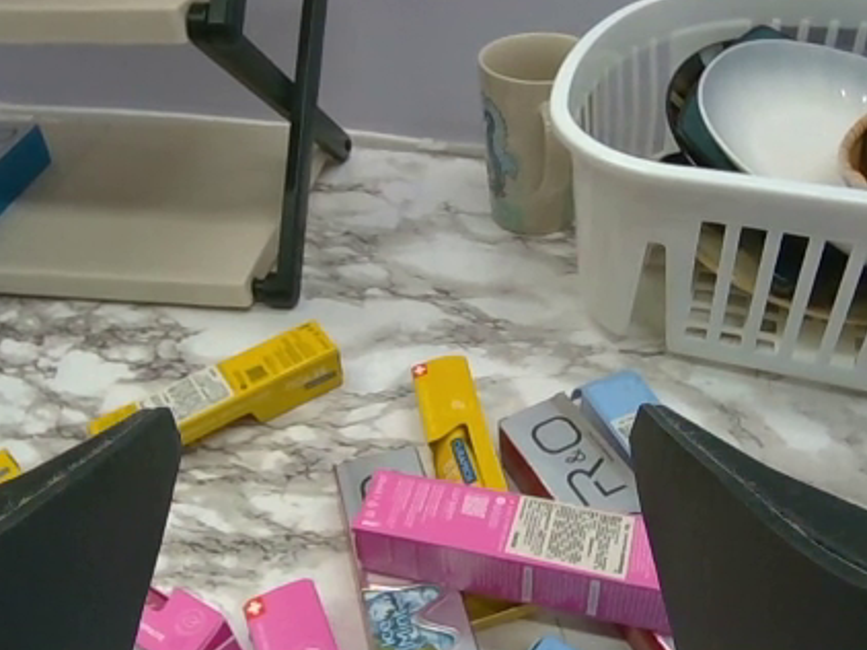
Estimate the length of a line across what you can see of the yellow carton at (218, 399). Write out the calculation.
Physical size ≈ 3.8 cm
Opposite edges: (204, 370), (229, 423)
Size in the image = √((229 - 204)² + (423 - 370)²) = 59 px
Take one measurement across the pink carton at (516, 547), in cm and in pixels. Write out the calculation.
Physical size ≈ 4.9 cm
Opposite edges: (506, 600), (527, 497)
Size in the image = √((527 - 506)² + (600 - 497)²) = 105 px
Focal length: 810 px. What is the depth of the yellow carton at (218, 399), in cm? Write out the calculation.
Distance = focal length · physical size / size in the image = 810 · 3.8 / 59 = 52.2 cm
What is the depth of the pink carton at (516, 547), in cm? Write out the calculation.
Distance = focal length · physical size / size in the image = 810 · 4.9 / 105 = 37.8 cm
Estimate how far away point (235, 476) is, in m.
0.500
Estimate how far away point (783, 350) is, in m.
0.509
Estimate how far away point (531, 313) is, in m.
0.599
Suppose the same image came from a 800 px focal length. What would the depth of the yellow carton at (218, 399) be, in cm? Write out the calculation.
Distance = focal length · physical size / size in the image = 800 · 3.8 / 59 = 51.5 cm
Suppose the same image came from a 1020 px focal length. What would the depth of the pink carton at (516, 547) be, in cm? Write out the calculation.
Distance = focal length · physical size / size in the image = 1020 · 4.9 / 105 = 47.6 cm
